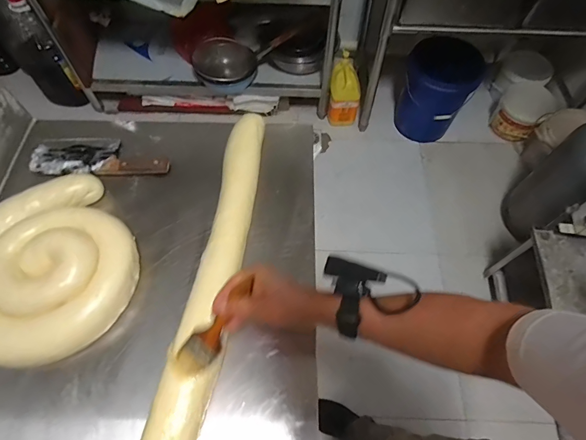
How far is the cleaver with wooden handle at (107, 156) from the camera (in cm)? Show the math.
Edges: (30, 160), (169, 161)
Real span ≈ 27.6 cm
Span in the image = √((169 - 30)² + (161 - 160)²) = 139 px
Focal length ≈ 360 px
Distance = focal length × real span / span in the image = 360 × 27.6 / 139 = 71.5 cm
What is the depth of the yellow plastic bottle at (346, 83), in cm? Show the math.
Edges: (347, 50), (340, 126)
Real span ≈ 36.1 cm
Span in the image = √((347 - 340)² + (126 - 50)²) = 76 px
Distance = focal length × real span / span in the image = 360 × 36.1 / 76 = 171.0 cm
